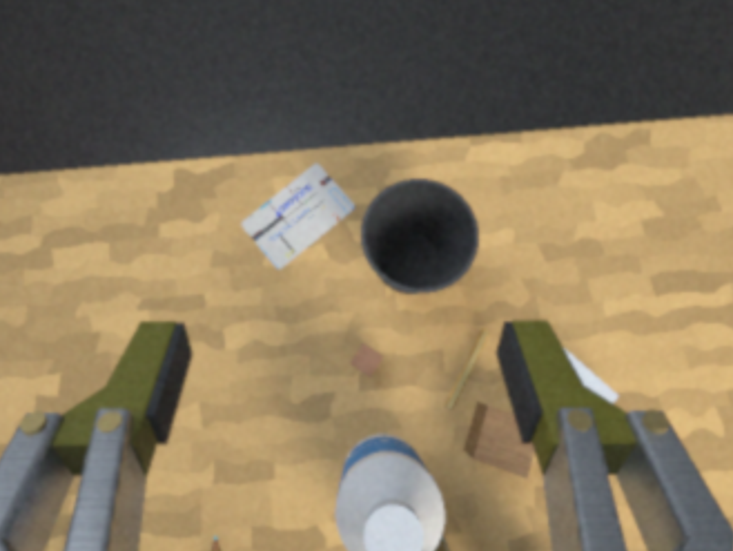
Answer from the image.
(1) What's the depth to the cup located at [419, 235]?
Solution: Looks like 44.3 cm.
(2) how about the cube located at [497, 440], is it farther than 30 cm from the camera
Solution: yes
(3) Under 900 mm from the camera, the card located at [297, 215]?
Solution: yes
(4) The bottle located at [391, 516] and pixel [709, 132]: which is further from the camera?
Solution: Pixel [709, 132], it's more distant.
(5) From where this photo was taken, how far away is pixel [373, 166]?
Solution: Approximately 45.7 cm.
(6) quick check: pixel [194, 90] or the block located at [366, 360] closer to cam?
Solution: The block located at [366, 360], it seems.
